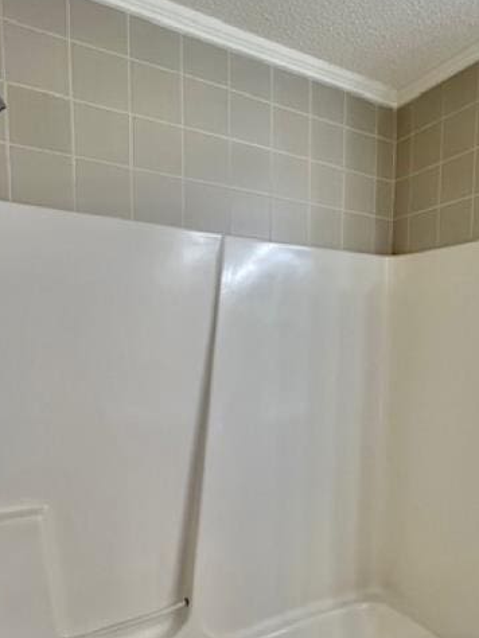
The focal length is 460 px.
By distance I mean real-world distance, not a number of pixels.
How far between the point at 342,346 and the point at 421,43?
38.5 inches

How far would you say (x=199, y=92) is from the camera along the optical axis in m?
1.55

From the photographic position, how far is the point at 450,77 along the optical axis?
160 cm

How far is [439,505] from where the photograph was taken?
1365 mm

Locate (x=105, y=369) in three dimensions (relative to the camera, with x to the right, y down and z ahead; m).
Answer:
(-0.35, 0.15, 1.32)

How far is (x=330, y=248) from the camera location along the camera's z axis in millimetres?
1719

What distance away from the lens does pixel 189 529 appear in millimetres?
1372

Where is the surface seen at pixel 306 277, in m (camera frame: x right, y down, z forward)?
(0.23, -0.13, 1.55)

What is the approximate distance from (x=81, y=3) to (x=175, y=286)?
2.50ft

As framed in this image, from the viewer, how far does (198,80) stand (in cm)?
155

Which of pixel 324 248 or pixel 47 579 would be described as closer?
pixel 47 579

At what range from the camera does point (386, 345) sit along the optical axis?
166cm

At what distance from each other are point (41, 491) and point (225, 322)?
0.67m

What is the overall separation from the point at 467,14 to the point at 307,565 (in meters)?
1.77

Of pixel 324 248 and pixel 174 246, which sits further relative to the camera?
pixel 324 248

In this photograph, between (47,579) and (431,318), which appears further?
(431,318)

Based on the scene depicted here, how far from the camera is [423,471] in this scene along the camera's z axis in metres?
1.45

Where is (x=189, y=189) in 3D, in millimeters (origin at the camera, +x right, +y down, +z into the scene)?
(-137, -381, 1529)

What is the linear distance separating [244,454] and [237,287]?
52cm

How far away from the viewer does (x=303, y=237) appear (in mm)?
1686

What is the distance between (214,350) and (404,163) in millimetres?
1052
